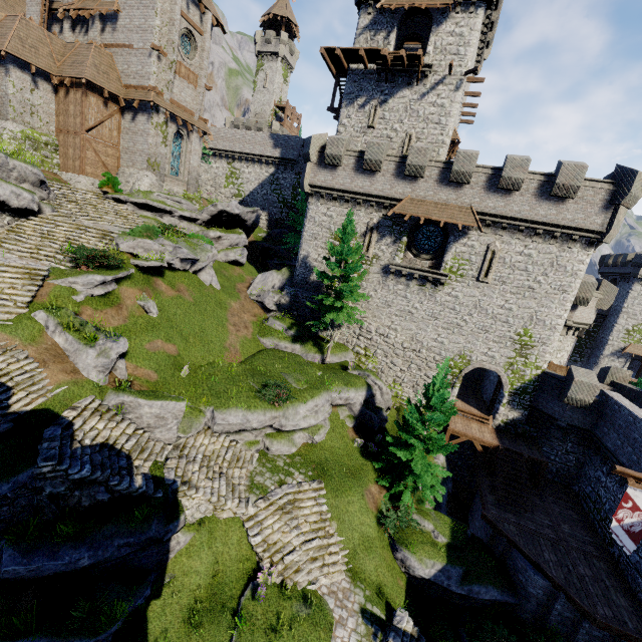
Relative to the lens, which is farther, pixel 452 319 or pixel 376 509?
pixel 452 319

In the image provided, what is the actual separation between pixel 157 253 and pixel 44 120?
1624 cm

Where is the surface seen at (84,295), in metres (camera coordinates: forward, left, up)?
(15.48, 11.39, 1.23)

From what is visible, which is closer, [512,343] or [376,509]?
[376,509]

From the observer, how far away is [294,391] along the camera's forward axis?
1875 centimetres

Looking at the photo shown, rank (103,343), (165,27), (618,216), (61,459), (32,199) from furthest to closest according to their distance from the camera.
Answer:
(165,27), (618,216), (32,199), (103,343), (61,459)

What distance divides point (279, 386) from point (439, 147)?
918 inches

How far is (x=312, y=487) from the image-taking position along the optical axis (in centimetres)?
1574

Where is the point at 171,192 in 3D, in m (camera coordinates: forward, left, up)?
(27.53, 12.86, 11.06)

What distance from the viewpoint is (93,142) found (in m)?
24.8

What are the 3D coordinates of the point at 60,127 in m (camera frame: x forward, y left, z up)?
(24.58, 19.93, 14.79)

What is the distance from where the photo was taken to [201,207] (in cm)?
3244

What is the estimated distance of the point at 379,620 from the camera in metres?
12.6

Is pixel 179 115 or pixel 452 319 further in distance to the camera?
pixel 179 115

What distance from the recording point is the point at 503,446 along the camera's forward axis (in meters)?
21.0

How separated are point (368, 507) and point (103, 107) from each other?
3325cm

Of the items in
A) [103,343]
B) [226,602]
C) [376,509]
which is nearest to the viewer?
[226,602]

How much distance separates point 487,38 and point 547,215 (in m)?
20.2

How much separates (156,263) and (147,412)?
910 cm

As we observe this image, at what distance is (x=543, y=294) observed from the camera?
69.6ft

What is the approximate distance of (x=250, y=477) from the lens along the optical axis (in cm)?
1548

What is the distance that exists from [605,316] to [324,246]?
48.9 meters

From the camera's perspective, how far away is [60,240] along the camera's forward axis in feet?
57.6
